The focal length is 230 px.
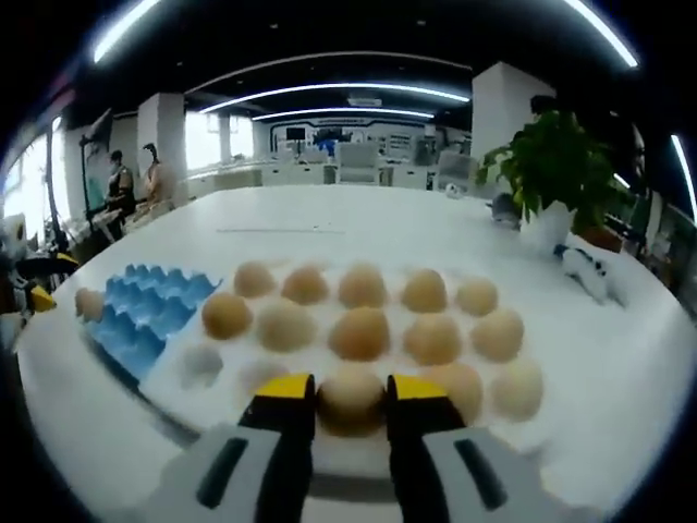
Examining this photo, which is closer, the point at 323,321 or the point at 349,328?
the point at 349,328

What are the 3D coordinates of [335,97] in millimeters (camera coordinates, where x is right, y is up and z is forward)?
(-423, 4676, 4913)

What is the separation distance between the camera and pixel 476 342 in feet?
0.451

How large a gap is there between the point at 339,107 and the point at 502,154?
21.128 ft

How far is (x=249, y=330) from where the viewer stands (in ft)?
0.504

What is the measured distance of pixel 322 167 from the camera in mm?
2371

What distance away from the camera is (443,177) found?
2.319 metres

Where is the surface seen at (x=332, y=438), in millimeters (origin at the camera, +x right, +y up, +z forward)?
(-10, -91, 98)

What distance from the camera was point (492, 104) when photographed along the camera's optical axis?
6.718 feet

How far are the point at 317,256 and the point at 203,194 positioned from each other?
3255 millimetres

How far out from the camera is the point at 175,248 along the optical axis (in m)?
0.369

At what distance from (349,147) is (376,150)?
0.296 metres

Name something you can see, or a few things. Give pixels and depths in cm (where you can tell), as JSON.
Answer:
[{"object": "blue tray", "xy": [147, 309]}, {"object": "white tray", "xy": [208, 405], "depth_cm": 10.1}, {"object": "potted plant", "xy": [555, 170]}, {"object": "egg", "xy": [351, 397], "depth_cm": 9.7}]

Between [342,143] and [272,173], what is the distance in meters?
0.903

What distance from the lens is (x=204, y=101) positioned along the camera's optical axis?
3362 mm

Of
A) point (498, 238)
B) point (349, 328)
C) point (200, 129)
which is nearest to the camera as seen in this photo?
point (349, 328)

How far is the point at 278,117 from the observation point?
18.004 feet
